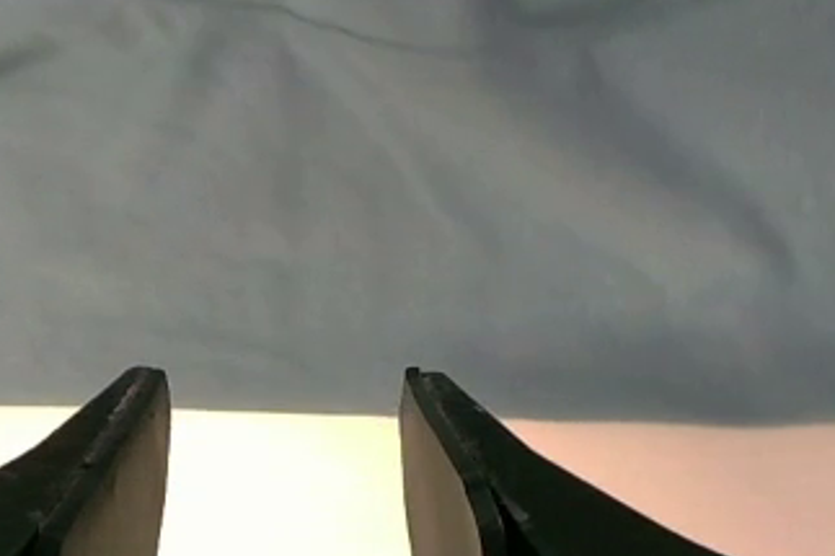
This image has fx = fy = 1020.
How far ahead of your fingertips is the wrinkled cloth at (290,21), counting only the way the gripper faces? It's 11.3 centimeters.
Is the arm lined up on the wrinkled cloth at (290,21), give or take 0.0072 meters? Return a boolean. false
